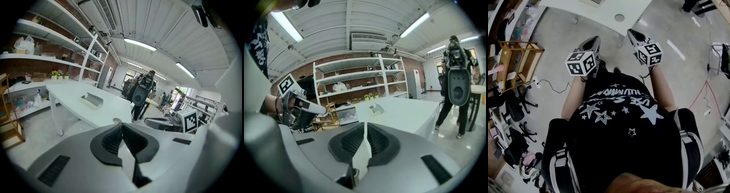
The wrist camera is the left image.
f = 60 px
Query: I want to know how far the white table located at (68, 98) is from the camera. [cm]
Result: Around 32.6 cm.
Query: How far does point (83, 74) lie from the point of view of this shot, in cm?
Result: Point (83, 74) sits about 209.9 cm away.
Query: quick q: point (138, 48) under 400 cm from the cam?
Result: yep
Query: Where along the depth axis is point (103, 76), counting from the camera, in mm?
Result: Approximately 3060 mm.
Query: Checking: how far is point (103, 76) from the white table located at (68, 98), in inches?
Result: Just about 118.9 in.
